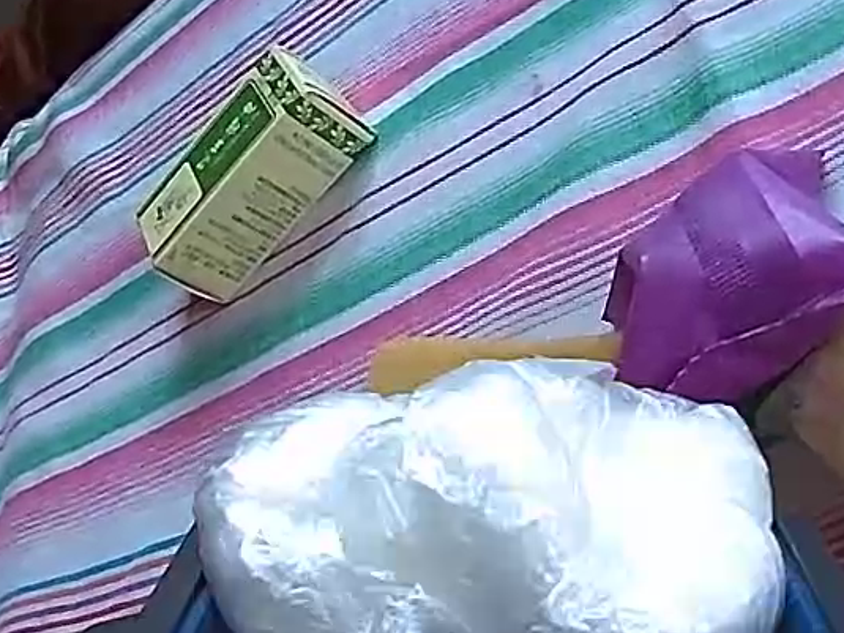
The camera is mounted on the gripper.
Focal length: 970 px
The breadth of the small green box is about 4.2 cm.
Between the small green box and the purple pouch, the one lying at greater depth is the small green box.
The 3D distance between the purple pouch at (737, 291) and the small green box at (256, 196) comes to 16.4 cm.
